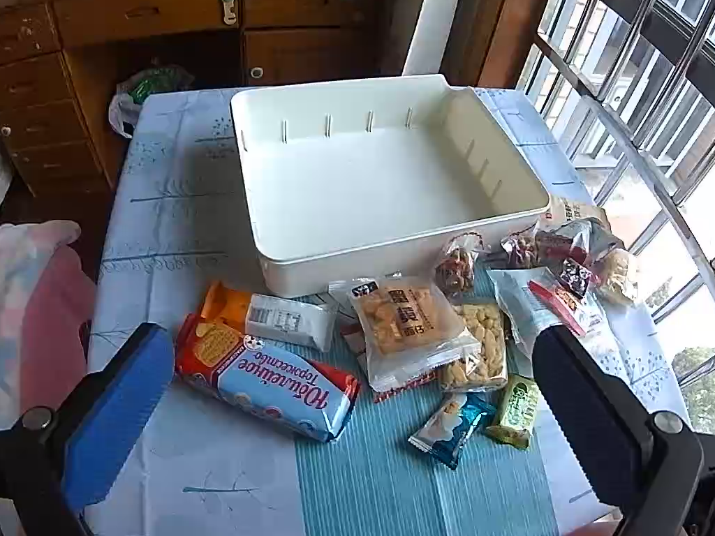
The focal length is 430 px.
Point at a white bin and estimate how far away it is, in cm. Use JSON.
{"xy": [360, 176], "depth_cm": 55.0}
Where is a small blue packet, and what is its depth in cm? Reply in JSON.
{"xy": [461, 415], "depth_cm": 35.1}
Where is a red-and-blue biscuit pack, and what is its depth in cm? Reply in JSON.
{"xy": [260, 377], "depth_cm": 33.6}
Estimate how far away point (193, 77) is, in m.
1.40
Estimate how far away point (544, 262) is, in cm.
45.2
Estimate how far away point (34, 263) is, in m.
0.54
